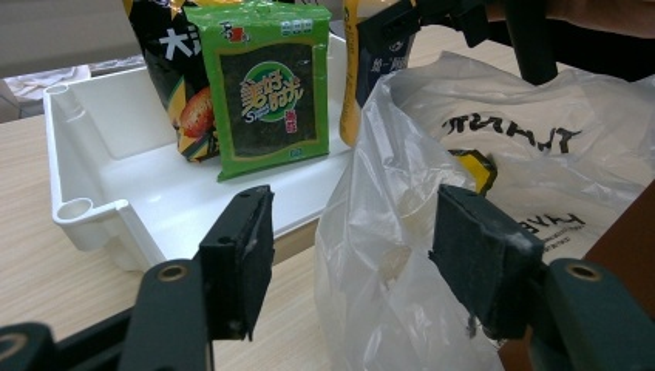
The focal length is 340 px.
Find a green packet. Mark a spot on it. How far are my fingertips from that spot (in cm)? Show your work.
Where the fingertips would meet: pixel (355, 208), depth ~ 11.4 cm
Green packet: pixel (263, 88), depth ~ 28.2 cm
Ahead = object depth - fingertip depth = 28.2 - 11.4 = 16.8 cm
Right of the fingertips ~ -6.3 cm
Down from the fingertips ~ -9.0 cm
Distance = sqrt(ahead**2 + right**2 + down**2) = sqrt(16.8**2 + (-6.3)**2 + (-9.0)**2) = 20.1 cm
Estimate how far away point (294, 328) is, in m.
0.21
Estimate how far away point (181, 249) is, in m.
0.26
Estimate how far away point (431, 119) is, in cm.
24.7
